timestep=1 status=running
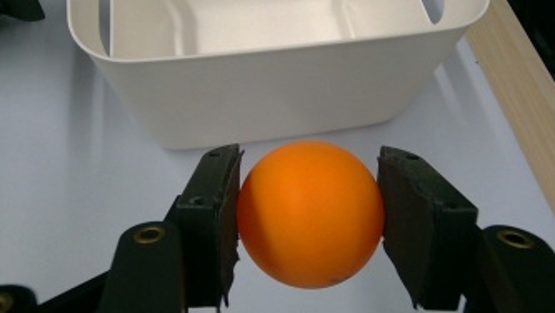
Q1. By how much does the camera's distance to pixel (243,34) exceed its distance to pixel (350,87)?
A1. Roughly 12.2cm.

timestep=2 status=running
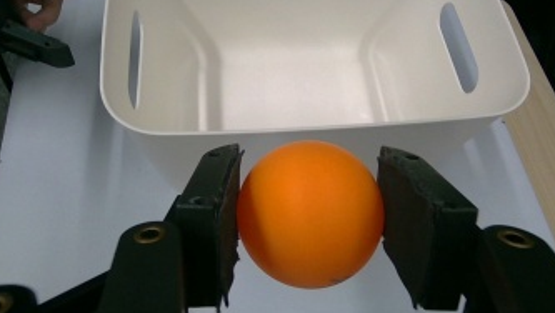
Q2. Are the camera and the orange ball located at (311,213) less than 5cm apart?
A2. No.

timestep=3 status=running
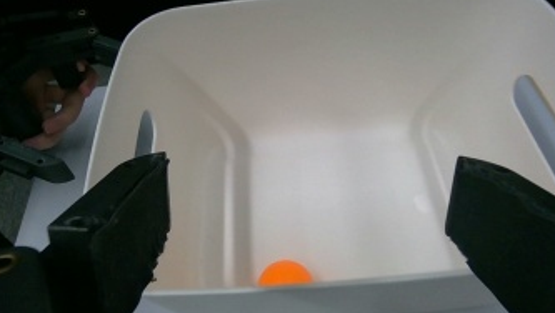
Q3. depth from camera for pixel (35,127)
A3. Roughly 29.0cm.

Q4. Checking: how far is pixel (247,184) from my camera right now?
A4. Roughly 33.0cm.

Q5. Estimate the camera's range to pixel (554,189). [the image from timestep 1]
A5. Roughly 37.6cm.

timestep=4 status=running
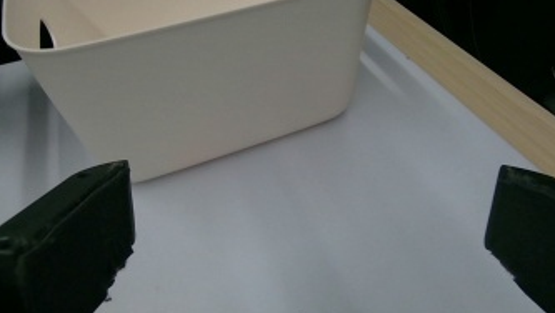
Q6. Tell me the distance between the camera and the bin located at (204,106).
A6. Roughly 27.3cm.

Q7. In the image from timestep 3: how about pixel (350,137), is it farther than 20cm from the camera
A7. Yes.

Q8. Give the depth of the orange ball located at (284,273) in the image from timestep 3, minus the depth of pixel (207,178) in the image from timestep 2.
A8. 17.9cm.

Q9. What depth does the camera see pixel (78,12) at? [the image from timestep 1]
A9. Roughly 21.2cm.

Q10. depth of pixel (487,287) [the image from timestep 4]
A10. Roughly 26.3cm.

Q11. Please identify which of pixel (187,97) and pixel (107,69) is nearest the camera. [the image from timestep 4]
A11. Pixel (107,69).

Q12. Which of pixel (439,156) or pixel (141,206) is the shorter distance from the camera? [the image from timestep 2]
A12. Pixel (439,156).

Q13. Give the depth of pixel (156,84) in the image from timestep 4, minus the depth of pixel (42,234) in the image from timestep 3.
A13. -7.5cm.

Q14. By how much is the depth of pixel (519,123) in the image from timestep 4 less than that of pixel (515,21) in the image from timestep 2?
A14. 9.4cm.

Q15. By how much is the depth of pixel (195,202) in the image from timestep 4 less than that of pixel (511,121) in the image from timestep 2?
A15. 11.4cm.

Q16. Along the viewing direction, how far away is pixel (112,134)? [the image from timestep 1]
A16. Roughly 33.5cm.

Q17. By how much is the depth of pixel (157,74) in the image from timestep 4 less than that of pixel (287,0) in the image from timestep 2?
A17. 10.6cm.

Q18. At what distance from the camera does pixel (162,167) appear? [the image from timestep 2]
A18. Roughly 24.4cm.

